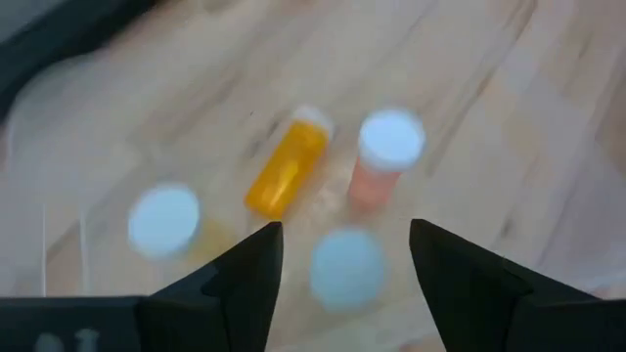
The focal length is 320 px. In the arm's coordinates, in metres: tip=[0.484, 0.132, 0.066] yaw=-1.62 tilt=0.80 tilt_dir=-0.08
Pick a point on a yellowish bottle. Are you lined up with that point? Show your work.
Yellowish bottle: pixel (300, 150)
Going straight down, the gripper lands at: (343, 238)
Gap right in the picture ~ -0.018 m
Gap up in the picture ~ 0.060 m
Picture right, in the arm's axes = (cos(yaw), sin(yaw)) = (cos(-1.62), sin(-1.62)) = (-0.049, -0.999)
Picture up, in the arm's axes = (-sin(yaw), cos(yaw)) = (0.999, -0.049)
Move = gap right * picture right + gap up * picture up = -0.018 * (-0.049, -0.999) + 0.060 * (0.999, -0.049) = (0.061, 0.015) m
New position = tip + move = (0.484, 0.132) + (0.061, 0.015) = (0.545, 0.147) m
Length of the move = sqrt(0.061**2 + 0.015**2) = 0.063 m
Lined up (within 0.02 m)? 0.063 >= 0.02, so no
